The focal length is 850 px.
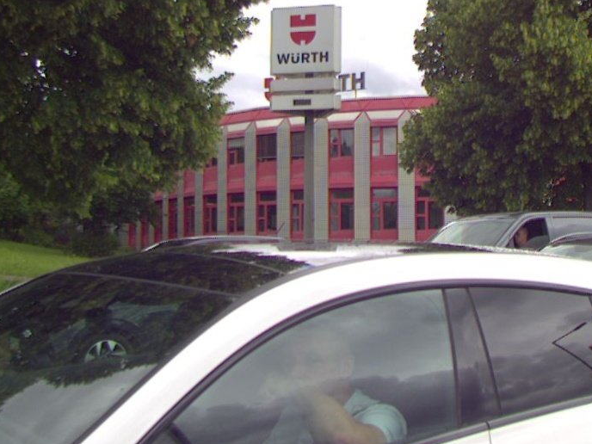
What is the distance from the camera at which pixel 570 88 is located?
15723mm

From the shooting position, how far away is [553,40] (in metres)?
15.8

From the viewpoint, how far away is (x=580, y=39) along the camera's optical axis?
1588cm

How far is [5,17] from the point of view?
9548 mm

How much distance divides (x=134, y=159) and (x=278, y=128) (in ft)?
101

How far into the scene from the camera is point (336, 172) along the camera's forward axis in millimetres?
40966

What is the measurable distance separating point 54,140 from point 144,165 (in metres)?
1.25

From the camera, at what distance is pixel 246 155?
43.8 m

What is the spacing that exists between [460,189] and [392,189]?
22495 mm

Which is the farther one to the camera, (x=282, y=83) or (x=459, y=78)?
(x=282, y=83)

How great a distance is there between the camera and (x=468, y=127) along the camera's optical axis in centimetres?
1873

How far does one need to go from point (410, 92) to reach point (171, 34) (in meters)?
29.6

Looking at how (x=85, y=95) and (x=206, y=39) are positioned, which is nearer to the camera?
(x=85, y=95)

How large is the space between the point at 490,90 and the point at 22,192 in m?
10.2

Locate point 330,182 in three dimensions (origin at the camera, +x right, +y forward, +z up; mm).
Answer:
(1711, 40915, 1800)

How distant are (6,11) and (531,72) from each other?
33.4 ft

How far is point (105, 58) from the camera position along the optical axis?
37.3 ft

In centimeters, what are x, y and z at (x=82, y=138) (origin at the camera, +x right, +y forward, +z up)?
(-330, 1349, 126)

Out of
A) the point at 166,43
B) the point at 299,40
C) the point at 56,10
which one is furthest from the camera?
the point at 299,40

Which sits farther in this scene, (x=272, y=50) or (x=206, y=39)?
(x=272, y=50)

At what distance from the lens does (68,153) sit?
1262cm

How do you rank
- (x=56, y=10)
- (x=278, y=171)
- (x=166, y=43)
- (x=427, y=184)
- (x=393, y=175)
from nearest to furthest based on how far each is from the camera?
(x=56, y=10) → (x=166, y=43) → (x=427, y=184) → (x=393, y=175) → (x=278, y=171)

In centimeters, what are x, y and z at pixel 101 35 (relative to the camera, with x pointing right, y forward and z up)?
(-248, 1113, 231)
